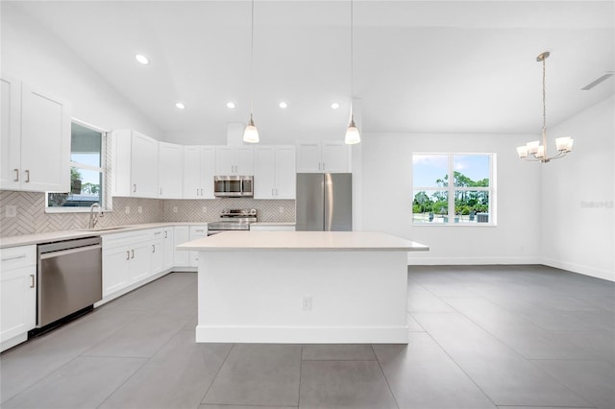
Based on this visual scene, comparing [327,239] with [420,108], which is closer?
[327,239]

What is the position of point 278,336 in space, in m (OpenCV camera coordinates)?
(-0.28, 1.25, 2.48)

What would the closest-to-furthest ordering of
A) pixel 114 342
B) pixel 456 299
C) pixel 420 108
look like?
pixel 114 342 → pixel 456 299 → pixel 420 108

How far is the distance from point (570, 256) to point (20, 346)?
8.49 meters

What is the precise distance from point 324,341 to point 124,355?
68.6 inches

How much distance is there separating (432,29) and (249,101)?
308 centimetres

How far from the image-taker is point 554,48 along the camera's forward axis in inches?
146

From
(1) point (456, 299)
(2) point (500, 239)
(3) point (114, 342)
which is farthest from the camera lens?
(2) point (500, 239)

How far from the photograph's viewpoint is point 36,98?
275 centimetres

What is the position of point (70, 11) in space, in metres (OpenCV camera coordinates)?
(-2.84, -2.32, 3.14)

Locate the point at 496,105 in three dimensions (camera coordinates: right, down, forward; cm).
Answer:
(355, -187, 493)

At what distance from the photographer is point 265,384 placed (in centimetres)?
189

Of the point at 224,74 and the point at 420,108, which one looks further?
the point at 420,108

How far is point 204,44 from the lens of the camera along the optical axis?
370 centimetres

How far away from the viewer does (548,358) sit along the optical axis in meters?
2.24

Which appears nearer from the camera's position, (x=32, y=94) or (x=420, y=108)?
(x=32, y=94)

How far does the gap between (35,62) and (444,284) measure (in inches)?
254

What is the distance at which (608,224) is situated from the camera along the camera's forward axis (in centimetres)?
467

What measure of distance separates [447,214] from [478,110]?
226cm

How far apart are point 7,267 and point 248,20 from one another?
3602 millimetres

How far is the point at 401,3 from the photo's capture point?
3025 millimetres

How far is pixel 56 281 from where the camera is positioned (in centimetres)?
270

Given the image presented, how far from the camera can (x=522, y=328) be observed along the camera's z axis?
2805mm
